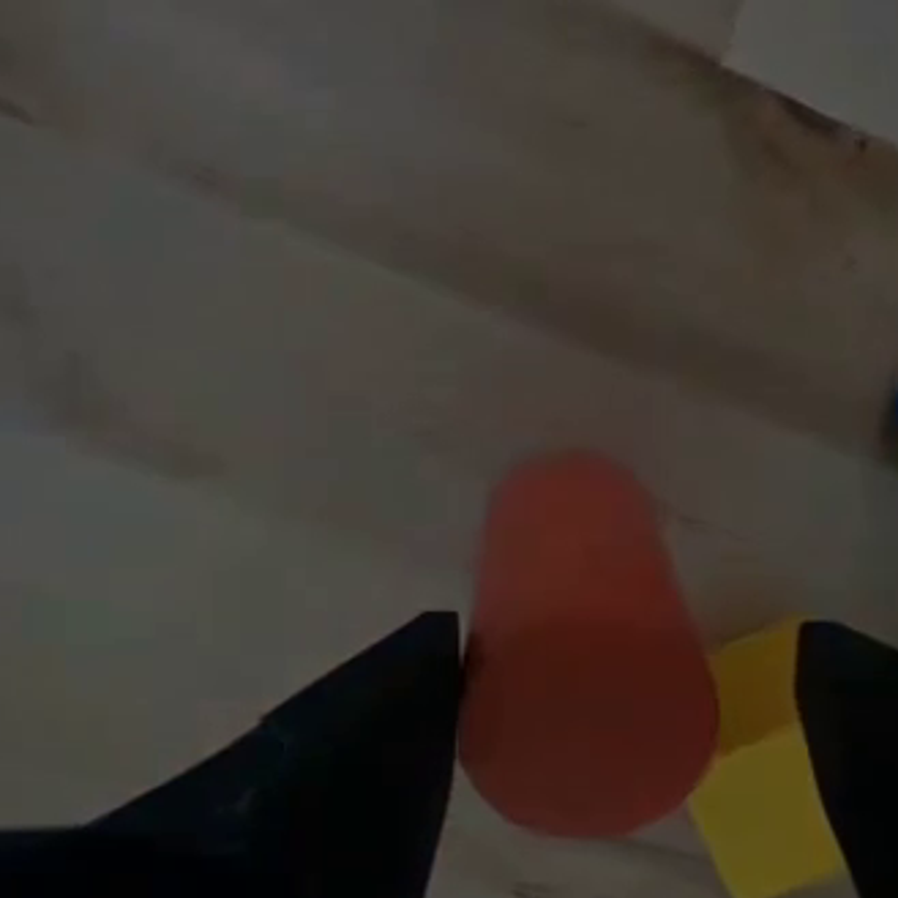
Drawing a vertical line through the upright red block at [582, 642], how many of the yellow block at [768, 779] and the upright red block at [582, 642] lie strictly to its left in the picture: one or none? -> none
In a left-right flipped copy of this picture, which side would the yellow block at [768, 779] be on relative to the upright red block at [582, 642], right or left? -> left
